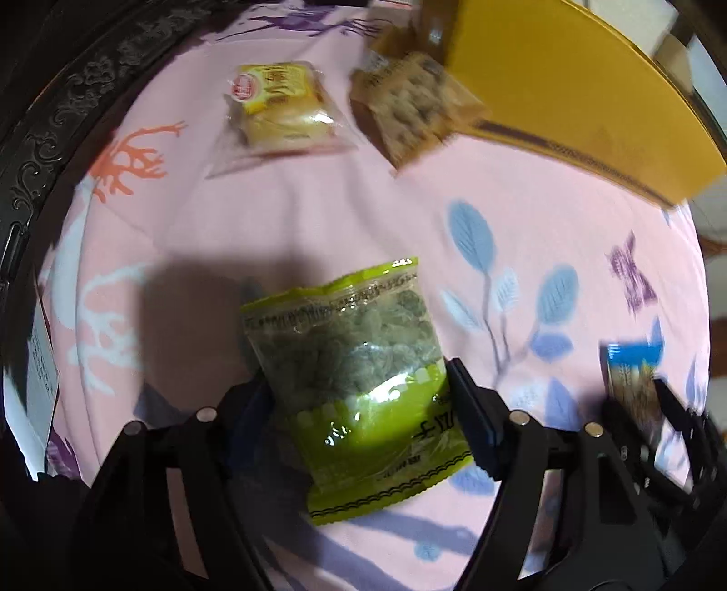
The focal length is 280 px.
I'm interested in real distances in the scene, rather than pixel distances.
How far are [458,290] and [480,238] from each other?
0.034 meters

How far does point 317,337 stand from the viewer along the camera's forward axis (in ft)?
0.317

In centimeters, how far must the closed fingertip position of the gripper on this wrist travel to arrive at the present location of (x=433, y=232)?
7.5

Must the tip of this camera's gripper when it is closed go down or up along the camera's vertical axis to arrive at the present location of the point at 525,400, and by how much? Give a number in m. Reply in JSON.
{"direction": "down", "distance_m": 0.022}

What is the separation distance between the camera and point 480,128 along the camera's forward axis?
0.499 feet

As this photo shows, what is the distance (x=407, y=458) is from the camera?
3.43 inches

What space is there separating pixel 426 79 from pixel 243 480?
0.228 meters

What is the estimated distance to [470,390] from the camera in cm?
8.7

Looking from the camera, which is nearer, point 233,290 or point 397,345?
point 397,345

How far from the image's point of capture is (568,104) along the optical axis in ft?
0.356

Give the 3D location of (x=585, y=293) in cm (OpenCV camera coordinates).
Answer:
(13.9, 0.2, 13.4)

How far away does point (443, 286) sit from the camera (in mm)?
133

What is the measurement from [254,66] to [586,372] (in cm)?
27.9

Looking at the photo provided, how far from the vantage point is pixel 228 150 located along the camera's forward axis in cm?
15.4

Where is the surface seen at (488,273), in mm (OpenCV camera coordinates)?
(66, -8, 136)

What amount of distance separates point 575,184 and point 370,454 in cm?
22.5

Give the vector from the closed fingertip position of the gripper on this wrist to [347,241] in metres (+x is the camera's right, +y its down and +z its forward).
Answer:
(-0.007, -0.059, 0.007)

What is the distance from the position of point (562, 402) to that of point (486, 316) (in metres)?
0.071

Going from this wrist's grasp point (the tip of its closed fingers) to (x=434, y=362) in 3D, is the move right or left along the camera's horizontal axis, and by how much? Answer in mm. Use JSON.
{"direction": "right", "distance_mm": 27}

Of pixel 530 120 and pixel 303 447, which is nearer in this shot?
pixel 303 447

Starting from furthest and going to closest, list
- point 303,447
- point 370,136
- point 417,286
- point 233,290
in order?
point 370,136
point 233,290
point 417,286
point 303,447

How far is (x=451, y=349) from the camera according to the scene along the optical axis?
124 millimetres

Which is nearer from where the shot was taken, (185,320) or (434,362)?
(434,362)

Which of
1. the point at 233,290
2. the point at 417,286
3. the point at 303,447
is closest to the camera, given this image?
the point at 303,447

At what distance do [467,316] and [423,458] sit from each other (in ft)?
0.231

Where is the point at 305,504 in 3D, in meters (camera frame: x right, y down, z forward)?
(-0.027, 0.101, 0.101)

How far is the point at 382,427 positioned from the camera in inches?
3.48
